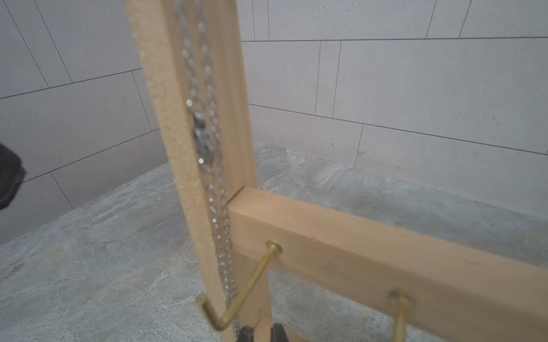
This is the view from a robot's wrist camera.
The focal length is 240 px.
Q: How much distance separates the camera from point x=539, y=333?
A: Roughly 2.1 in.
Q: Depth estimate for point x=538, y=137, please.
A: 12.8 in from the camera.
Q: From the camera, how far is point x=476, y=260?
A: That's 2.4 in.
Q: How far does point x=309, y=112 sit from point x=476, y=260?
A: About 18.6 in.
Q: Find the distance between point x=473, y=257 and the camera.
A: Maybe 2.5 in.
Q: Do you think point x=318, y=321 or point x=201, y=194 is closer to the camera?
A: Should be point x=201, y=194.
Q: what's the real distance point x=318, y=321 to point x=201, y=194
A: Straight line: 8.5 in.
